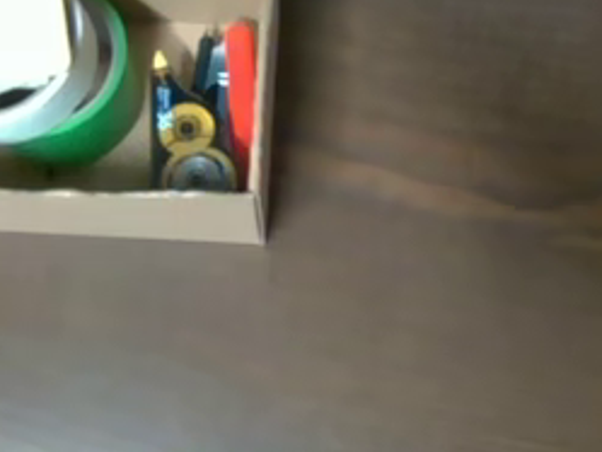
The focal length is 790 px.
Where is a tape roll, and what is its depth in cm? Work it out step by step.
Pixel: (189, 134)
Edges: (159, 135), (216, 120)
Size in the image = sqrt((216 - 159)**2 + (135 - 120)**2) = 59 px
Real size ~ 3.0 cm
Distance = focal length * real size / size in the image = 790 * 3.0 / 59 = 40.2 cm
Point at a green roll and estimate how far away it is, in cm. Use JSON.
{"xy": [80, 141], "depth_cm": 40.7}
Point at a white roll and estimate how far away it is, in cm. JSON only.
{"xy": [6, 124], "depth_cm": 36.5}
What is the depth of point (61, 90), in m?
0.36
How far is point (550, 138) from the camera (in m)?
0.44
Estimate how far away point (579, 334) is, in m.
0.41
